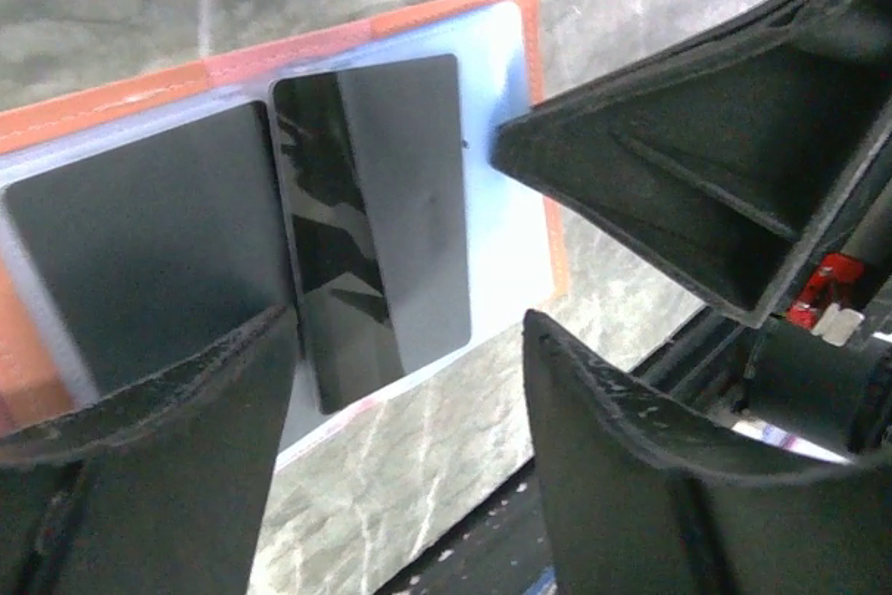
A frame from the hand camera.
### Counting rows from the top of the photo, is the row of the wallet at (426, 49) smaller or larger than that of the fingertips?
smaller

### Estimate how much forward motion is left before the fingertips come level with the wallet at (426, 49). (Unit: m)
0.066 m

